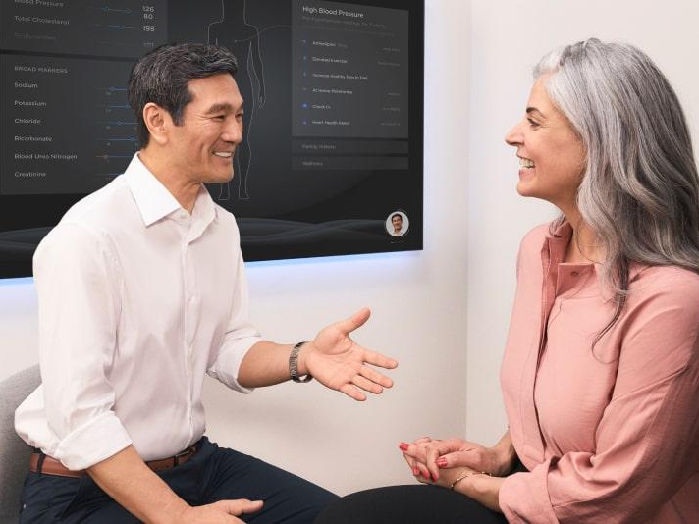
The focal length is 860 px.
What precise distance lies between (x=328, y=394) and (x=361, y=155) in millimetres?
936

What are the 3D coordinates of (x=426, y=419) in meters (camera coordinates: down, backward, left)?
(0.67, -3.64, -0.33)

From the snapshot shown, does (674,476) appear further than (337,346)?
No

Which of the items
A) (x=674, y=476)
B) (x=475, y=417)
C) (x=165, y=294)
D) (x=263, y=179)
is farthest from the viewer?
(x=475, y=417)

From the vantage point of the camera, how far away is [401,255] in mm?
3492

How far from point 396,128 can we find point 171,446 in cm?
174

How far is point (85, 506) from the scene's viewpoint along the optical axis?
6.19 feet

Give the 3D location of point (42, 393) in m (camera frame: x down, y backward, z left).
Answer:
(0.30, -1.94, 0.69)

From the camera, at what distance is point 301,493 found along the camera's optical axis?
216 cm

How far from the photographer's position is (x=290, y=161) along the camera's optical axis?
3.11 meters

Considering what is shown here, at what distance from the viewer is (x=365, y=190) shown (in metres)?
3.29

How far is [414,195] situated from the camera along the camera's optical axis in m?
3.41

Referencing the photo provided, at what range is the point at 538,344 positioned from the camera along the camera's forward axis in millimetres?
1815

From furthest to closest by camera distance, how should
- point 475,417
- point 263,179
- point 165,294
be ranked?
point 475,417 → point 263,179 → point 165,294

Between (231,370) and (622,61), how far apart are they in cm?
123

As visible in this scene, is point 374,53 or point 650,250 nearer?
point 650,250

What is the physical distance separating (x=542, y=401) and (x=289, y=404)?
165 centimetres

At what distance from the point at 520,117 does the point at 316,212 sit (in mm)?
899

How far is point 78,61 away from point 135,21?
0.23 meters

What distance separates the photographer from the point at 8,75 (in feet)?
8.24

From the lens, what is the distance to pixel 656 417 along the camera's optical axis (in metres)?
1.52

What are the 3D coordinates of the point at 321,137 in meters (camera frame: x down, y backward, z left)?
(-0.46, -3.19, 0.10)

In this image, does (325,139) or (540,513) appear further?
(325,139)
